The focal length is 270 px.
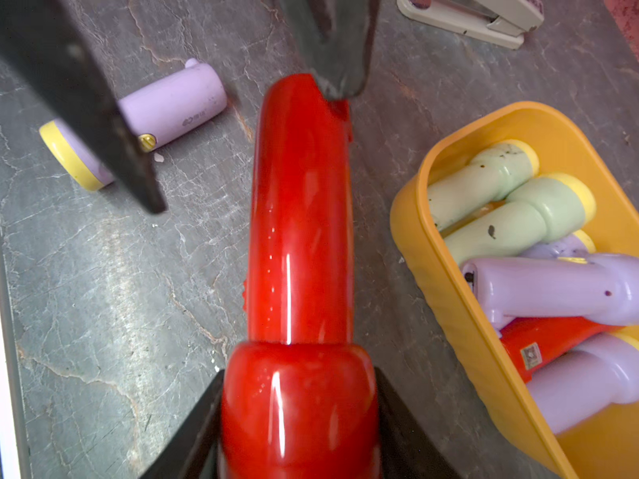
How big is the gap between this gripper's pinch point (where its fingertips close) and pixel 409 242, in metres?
0.144

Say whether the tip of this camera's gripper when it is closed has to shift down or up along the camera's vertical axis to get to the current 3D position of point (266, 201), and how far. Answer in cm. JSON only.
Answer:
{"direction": "up", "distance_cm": 6.0}

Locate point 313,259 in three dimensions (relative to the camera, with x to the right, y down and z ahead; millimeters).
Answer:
(-2, 5, 78)

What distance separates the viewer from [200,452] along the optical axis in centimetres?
6.7

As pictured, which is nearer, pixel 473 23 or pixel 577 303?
pixel 577 303

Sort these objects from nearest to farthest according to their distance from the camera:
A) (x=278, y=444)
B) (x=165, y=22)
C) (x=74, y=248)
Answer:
(x=278, y=444) → (x=74, y=248) → (x=165, y=22)

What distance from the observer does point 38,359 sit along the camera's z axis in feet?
0.524

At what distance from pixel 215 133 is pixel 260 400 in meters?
0.210

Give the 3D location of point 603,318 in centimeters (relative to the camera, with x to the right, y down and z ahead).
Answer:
(18.2, 4.7, 19.4)

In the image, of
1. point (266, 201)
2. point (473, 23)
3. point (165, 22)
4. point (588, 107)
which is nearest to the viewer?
point (266, 201)

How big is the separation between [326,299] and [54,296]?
0.206 m

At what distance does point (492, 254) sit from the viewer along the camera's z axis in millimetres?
208

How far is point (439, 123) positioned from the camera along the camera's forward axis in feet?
0.931

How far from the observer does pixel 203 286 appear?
0.640ft

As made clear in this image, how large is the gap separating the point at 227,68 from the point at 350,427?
268 millimetres

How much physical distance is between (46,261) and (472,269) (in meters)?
0.293

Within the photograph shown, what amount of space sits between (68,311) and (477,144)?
0.338 m

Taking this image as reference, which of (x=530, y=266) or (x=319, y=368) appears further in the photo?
(x=530, y=266)

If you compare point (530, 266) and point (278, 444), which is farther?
point (530, 266)

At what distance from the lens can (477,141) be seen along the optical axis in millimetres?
239

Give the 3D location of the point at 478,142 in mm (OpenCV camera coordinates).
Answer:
(134, -77, 242)

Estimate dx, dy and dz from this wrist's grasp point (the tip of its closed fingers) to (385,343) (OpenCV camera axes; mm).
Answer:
(60, 29, 128)

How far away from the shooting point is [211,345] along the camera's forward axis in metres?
0.189

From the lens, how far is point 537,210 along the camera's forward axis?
0.698ft

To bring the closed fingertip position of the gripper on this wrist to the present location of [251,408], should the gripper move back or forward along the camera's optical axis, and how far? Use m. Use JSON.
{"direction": "back", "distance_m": 0.029}

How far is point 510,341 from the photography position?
0.710 ft

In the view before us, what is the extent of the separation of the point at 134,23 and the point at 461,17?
0.335 meters
